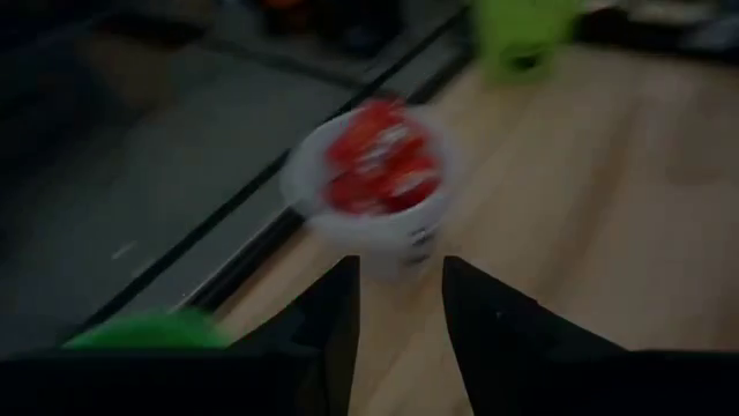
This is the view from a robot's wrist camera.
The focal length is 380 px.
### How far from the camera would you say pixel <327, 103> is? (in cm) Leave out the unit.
210.6

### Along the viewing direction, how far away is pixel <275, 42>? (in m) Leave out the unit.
2.700

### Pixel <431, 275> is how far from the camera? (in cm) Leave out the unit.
36.8

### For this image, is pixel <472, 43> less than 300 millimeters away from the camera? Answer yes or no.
no

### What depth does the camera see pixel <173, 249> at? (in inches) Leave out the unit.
61.6

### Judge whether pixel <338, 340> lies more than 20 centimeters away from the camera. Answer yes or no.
no

